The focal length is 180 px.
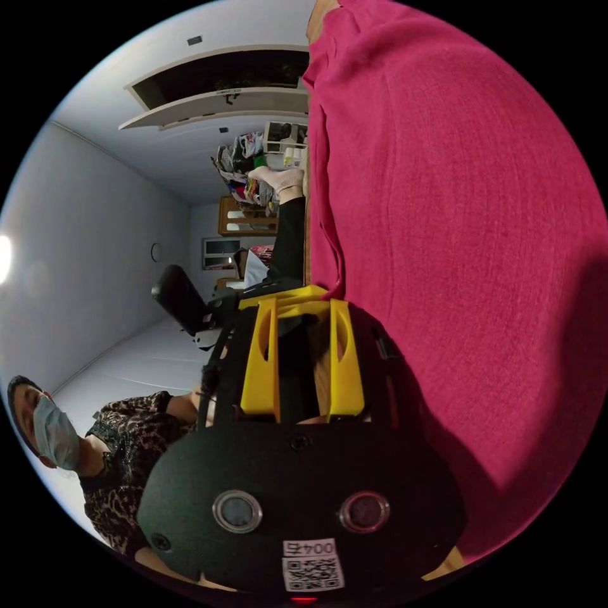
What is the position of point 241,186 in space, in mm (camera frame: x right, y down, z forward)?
(-1229, -2481, 2965)

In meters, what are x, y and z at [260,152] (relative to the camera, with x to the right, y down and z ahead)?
(-0.672, -2.514, 2.149)

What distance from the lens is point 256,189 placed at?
8.212ft

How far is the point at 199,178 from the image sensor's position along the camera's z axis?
346.4cm

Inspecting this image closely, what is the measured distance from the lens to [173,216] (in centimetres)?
435.8

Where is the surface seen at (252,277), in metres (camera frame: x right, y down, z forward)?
(-0.443, -0.285, 1.523)

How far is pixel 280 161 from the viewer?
2.262 meters

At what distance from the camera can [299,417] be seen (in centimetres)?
45.2

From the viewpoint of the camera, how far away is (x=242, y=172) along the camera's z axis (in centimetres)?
249.7

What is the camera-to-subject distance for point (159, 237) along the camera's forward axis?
3785mm

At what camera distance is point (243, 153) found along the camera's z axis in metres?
2.138

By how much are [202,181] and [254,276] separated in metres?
4.504

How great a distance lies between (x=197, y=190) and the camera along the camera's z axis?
4193mm
